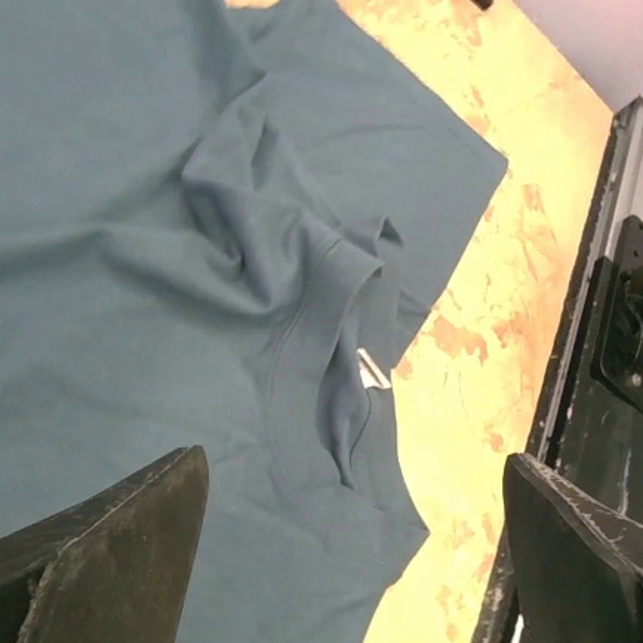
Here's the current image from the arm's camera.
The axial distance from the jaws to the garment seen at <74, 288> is 5.2 inches.
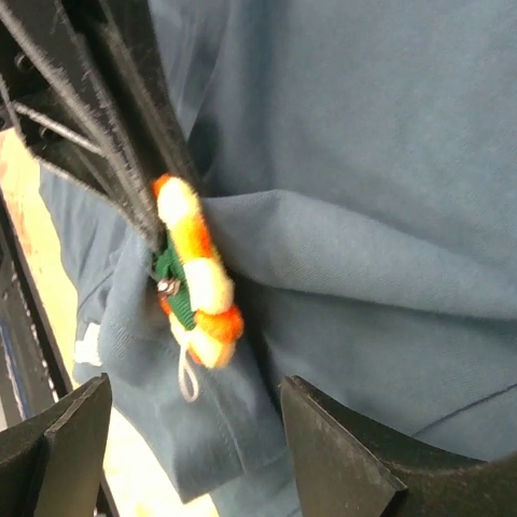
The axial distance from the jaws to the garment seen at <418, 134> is 1.8 inches.
